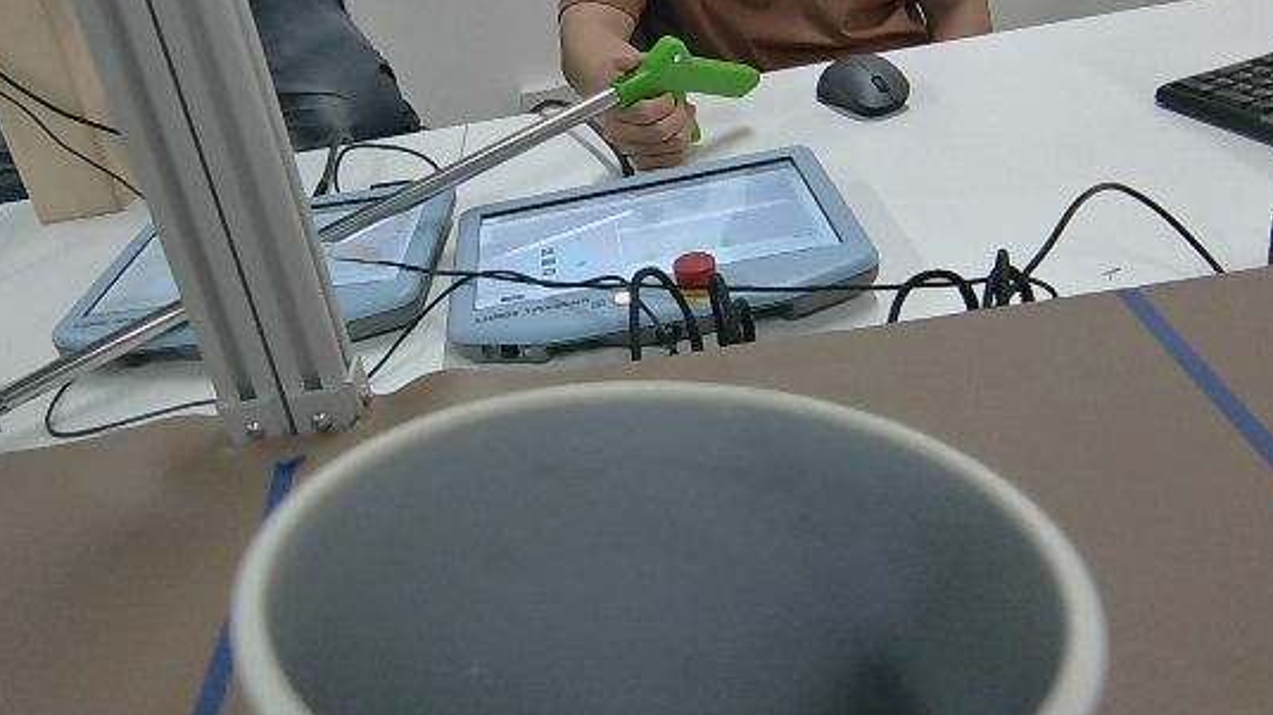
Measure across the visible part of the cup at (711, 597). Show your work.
Actual size: about 8.8 cm
Endpoints: (233, 597), (1096, 597)
Size in the image = 1096 - 233 = 863 px
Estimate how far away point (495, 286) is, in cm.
79.7
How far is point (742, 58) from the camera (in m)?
1.379
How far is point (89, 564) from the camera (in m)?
0.476
